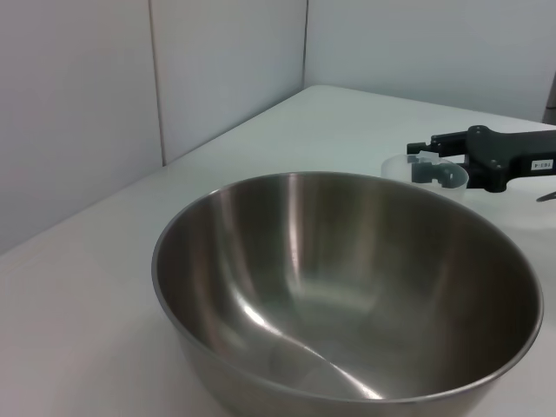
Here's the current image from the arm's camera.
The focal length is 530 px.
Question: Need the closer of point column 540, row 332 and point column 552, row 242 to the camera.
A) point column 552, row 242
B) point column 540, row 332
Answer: B

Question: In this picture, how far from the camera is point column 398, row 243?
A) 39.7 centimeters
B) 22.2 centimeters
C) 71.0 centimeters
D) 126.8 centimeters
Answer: A

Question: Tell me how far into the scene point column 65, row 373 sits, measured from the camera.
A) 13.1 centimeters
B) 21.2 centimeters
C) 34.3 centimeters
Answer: C

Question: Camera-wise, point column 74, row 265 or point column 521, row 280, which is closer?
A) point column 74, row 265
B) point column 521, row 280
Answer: B

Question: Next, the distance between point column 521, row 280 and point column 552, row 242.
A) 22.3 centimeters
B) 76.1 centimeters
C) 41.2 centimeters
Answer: A

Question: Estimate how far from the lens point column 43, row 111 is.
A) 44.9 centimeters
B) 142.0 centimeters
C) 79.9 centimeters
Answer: A

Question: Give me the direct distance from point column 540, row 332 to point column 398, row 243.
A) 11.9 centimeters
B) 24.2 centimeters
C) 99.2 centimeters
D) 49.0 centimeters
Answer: A

